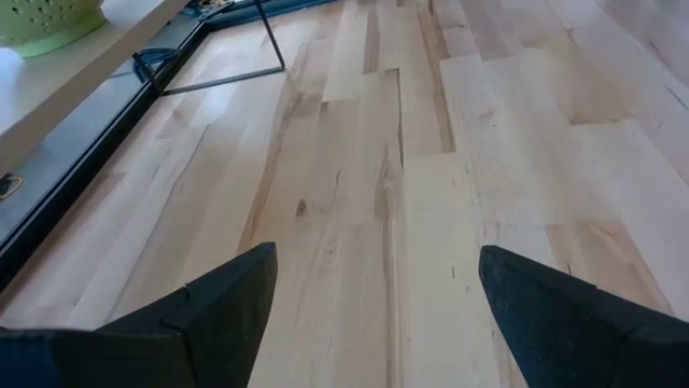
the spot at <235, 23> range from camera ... 25.7 in
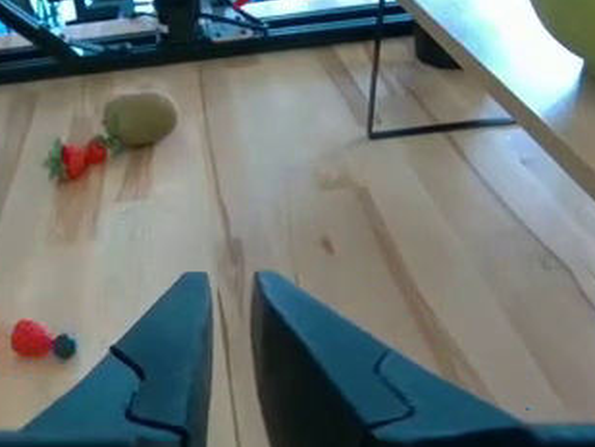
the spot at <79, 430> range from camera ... 2.2 in
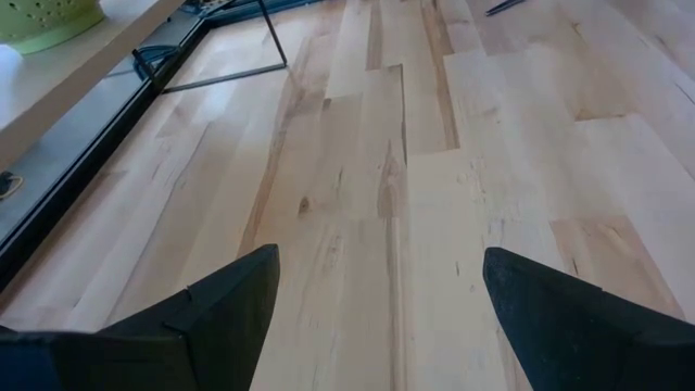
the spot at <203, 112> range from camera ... 17.0 in
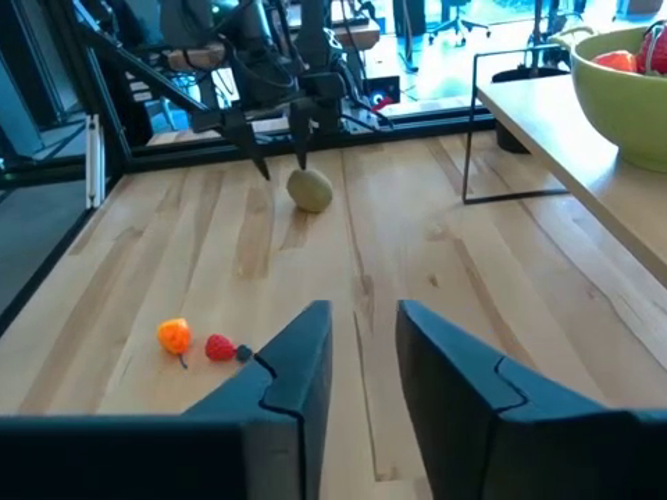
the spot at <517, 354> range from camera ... 14.8 in
